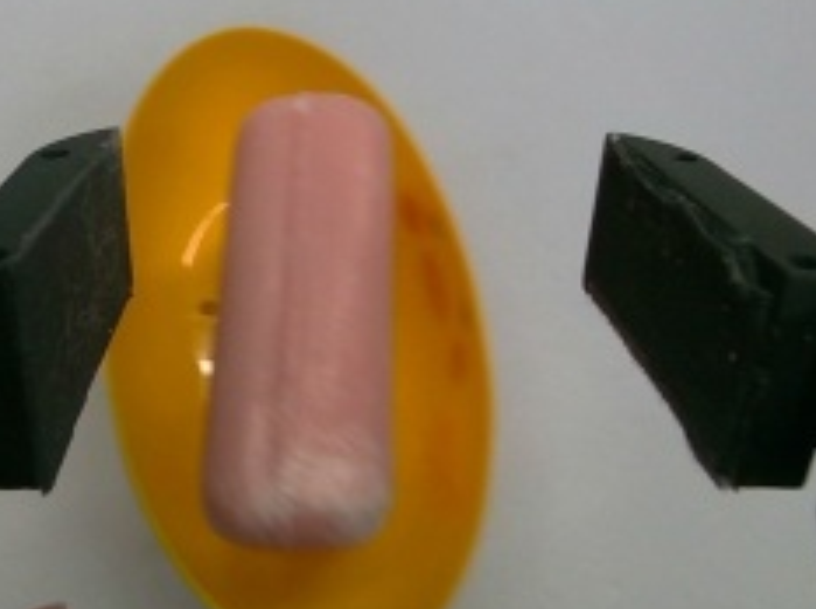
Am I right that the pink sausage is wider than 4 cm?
No

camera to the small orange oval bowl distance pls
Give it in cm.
About 15.8 cm

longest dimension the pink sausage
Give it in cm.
About 7.1 cm

